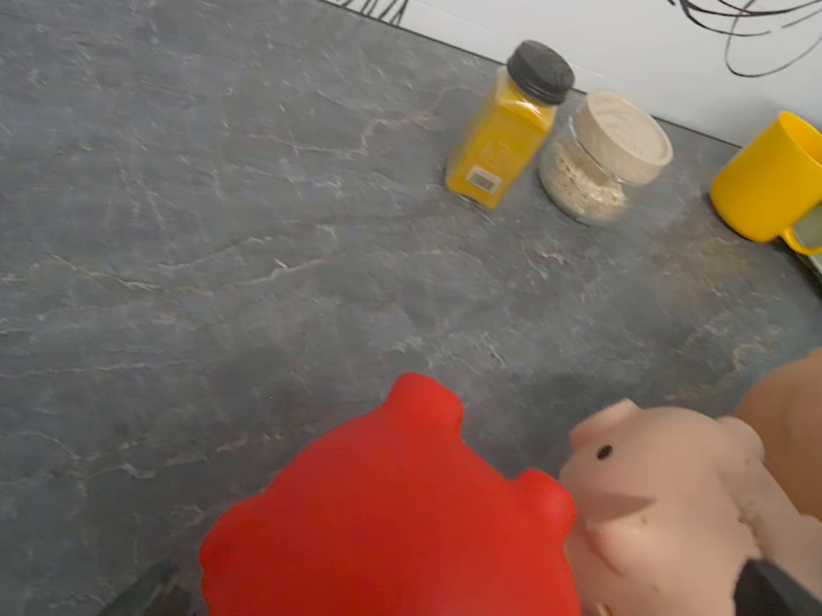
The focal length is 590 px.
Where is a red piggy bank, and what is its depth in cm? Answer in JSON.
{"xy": [385, 575], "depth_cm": 15.5}
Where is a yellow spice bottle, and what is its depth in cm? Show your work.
Location: (507, 130)
Edge pixels: (470, 197), (553, 49)
Size in the image = √((553 - 470)² + (197 - 49)²) = 170 px
Actual size ≈ 10.7 cm
Distance from the camera = focal length · actual size / size in the image = 590 · 10.7 / 170 = 37.1 cm
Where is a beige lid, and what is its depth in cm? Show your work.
Location: (618, 134)
Edge pixels: (582, 106), (662, 168)
Size in the image = √((662 - 582)² + (168 - 106)²) = 101 px
Actual size ≈ 7.2 cm
Distance from the camera = focal length · actual size / size in the image = 590 · 7.2 / 101 = 42.1 cm
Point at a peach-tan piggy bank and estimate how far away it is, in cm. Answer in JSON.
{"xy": [683, 506], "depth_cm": 22.6}
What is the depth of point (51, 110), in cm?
31.1
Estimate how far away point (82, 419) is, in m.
0.233
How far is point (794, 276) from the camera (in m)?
0.589
